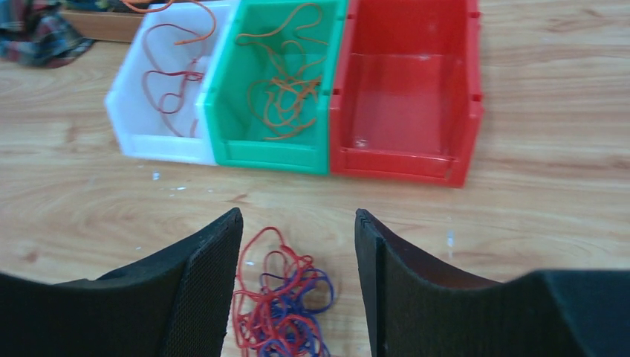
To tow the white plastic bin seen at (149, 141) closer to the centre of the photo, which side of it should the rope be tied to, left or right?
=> Right
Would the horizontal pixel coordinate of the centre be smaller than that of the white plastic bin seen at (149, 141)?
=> No
